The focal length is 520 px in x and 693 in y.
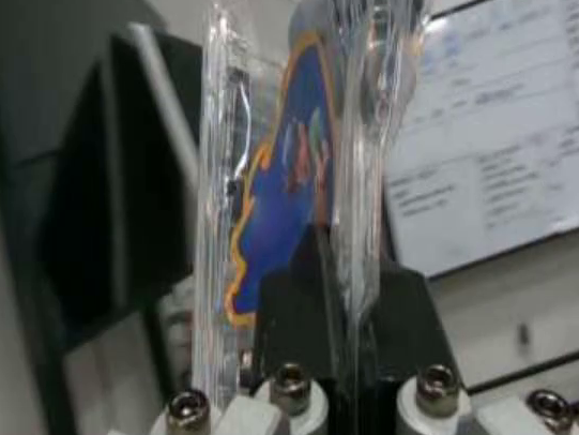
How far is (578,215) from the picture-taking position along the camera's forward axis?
7.662 feet

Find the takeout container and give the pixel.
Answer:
(308, 65)

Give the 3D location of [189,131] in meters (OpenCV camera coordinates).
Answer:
(-0.210, -0.136, 1.099)

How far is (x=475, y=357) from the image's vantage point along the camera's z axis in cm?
254.5

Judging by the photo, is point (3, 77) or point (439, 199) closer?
point (3, 77)

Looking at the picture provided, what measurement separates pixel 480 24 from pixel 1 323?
2173 millimetres

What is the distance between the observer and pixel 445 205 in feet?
7.764

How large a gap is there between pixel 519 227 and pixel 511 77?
51.2 centimetres

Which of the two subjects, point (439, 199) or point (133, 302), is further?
point (439, 199)

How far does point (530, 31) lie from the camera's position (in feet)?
7.697

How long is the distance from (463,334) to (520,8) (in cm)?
117.6

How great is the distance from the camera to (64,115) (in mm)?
854

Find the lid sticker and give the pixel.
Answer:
(289, 173)

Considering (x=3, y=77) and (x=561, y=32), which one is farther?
(x=561, y=32)

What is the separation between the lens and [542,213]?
7.683 ft

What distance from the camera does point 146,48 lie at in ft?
3.573

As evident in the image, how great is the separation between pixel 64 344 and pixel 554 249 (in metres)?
2.357

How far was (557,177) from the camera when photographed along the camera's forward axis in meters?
2.337

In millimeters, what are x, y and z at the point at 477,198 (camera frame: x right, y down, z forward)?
(860, -62, 2357)
